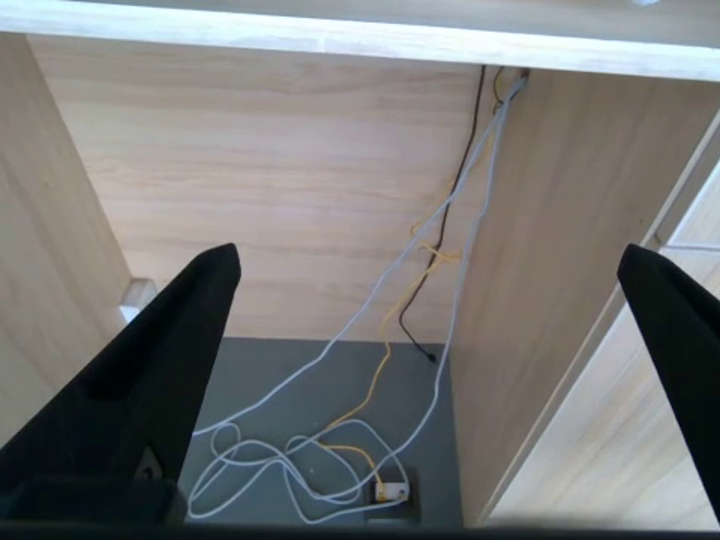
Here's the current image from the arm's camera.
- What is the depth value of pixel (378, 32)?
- The z-distance from the camera to pixel (378, 32) is 10.1 inches.
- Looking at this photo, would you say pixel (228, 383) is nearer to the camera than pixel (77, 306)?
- no
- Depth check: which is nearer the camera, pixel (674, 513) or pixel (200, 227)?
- Of the two, pixel (674, 513) and pixel (200, 227), the one nearest the camera is pixel (674, 513).
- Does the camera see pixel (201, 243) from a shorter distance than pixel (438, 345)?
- yes
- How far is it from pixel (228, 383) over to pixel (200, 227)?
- Measured in 3D, the distance from pixel (228, 383) to pixel (200, 227) is 16.1 inches.
